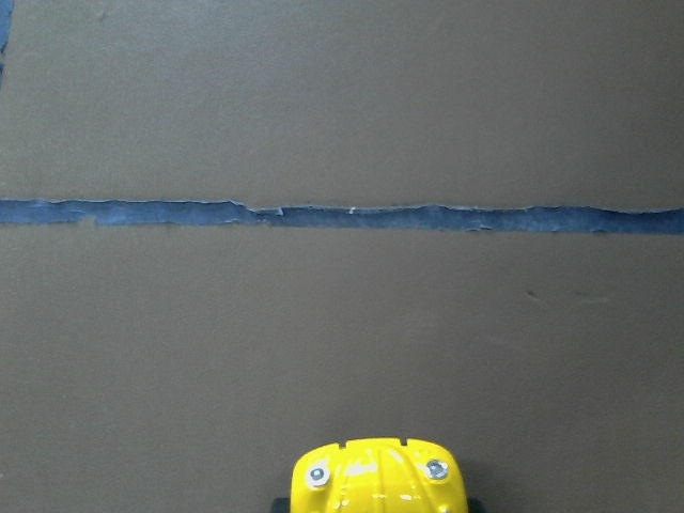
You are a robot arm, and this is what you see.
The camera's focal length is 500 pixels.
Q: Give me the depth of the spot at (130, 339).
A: 6.8 in from the camera.
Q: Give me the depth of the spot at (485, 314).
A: 6.8 in from the camera.
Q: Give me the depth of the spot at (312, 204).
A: 7.1 in from the camera.
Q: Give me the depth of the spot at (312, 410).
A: 6.6 in from the camera.
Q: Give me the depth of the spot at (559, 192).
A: 7.1 in from the camera.
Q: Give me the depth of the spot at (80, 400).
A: 6.6 in from the camera.
